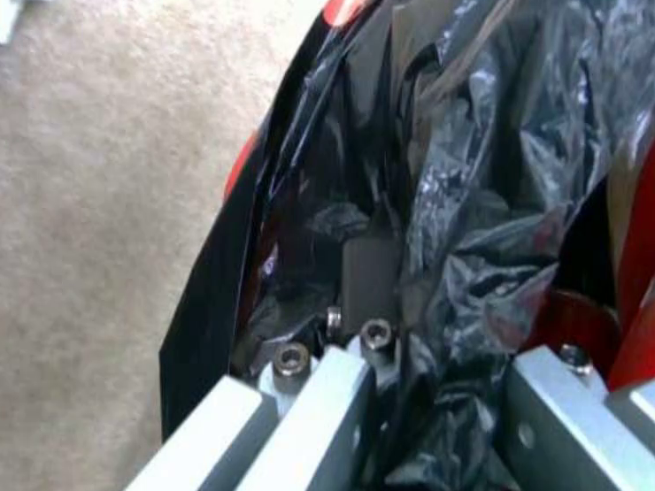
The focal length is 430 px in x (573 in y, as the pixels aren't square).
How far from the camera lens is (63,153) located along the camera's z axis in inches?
16.44

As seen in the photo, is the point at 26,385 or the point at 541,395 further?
the point at 26,385

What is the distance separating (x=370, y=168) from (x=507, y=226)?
0.155 feet

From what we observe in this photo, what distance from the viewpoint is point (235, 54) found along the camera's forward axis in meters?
0.547

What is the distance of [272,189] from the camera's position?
145mm

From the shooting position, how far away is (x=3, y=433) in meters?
0.338

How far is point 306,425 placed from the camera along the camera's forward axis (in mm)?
75

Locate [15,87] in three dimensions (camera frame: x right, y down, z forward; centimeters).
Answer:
(-29.0, -11.1, 41.8)

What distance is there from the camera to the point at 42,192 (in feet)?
1.312

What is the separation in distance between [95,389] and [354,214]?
0.328m

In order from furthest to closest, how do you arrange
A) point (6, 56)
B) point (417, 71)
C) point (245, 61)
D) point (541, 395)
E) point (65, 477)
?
point (245, 61)
point (6, 56)
point (65, 477)
point (417, 71)
point (541, 395)

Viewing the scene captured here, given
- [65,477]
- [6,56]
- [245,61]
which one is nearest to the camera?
[65,477]

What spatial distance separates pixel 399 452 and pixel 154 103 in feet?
1.513

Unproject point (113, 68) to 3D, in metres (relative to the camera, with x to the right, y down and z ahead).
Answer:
(-0.225, -0.141, 0.466)

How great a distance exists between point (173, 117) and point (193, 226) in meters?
0.099

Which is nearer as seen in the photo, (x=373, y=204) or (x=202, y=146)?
(x=373, y=204)

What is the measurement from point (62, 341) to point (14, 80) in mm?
198

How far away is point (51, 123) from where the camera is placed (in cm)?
42.1

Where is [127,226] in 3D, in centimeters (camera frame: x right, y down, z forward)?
(-18.8, -1.4, 42.2)

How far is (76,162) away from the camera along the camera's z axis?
42.0 cm

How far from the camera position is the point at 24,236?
1.256 feet

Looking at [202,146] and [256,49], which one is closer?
[202,146]

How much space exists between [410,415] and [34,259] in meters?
0.396
